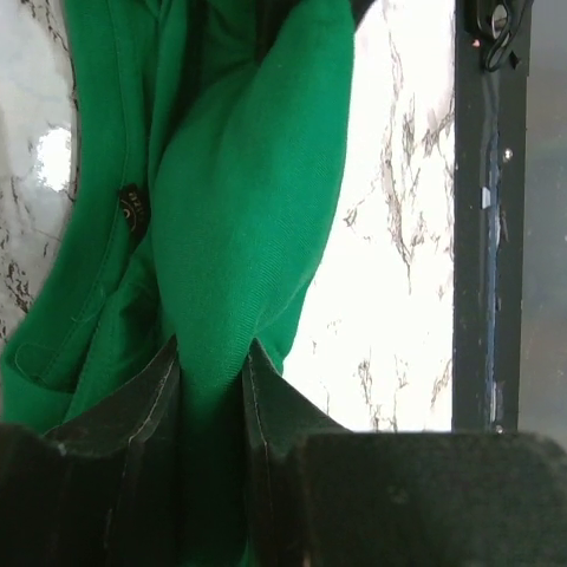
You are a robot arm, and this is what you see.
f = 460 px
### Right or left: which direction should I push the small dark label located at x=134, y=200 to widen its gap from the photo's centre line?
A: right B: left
B: left

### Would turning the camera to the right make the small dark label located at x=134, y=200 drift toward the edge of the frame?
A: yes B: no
A: yes

